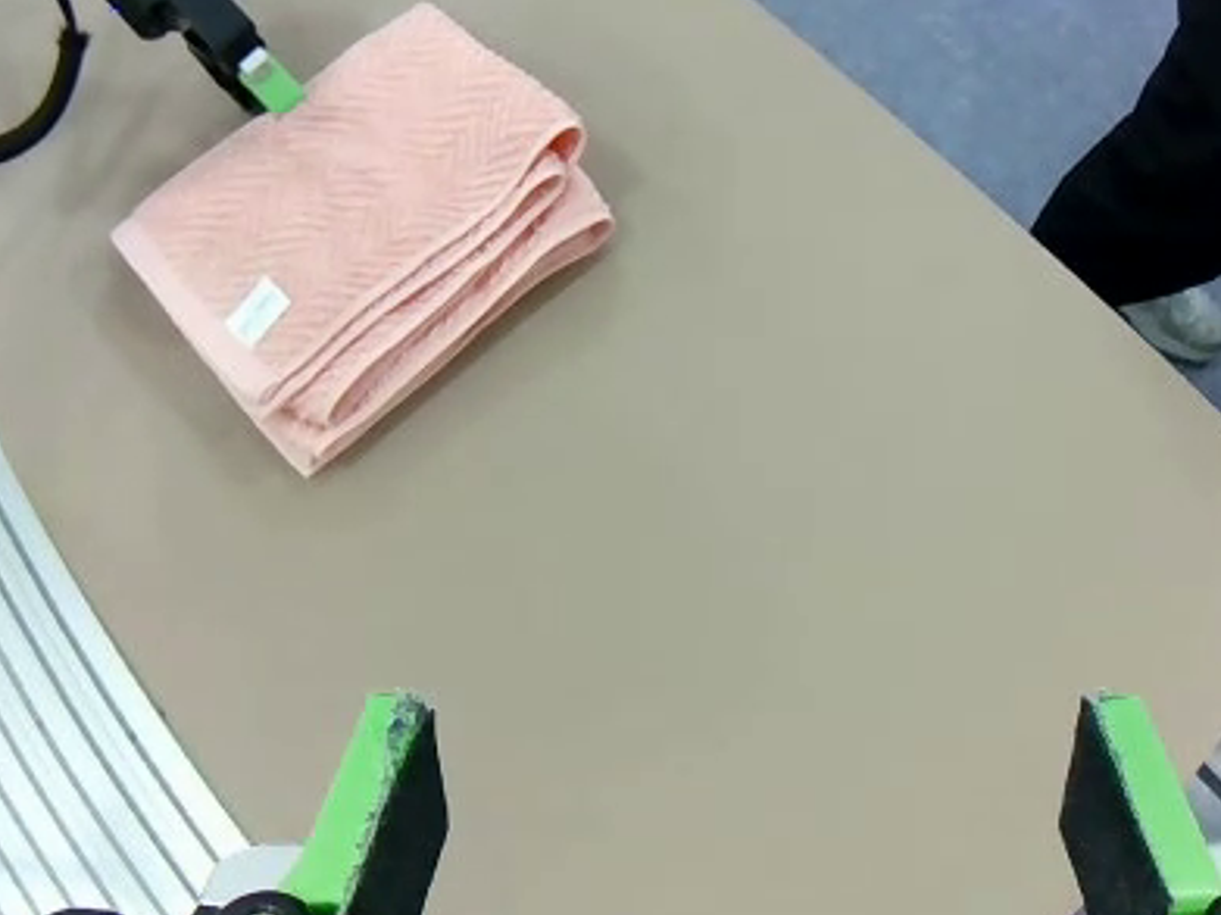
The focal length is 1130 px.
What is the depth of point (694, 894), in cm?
55.9
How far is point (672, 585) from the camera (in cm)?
62.2
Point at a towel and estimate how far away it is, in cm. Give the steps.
Position in the image: (357, 232)
Edge pixels: (204, 357), (545, 89)
Size in the image = sqrt((545 - 204)^2 + (357 - 89)^2) = 434 px
Actual size: about 25.5 cm
Depth = focal length * actual size / size in the image = 1130 * 25.5 / 434 = 66.4 cm
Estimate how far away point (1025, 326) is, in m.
0.694
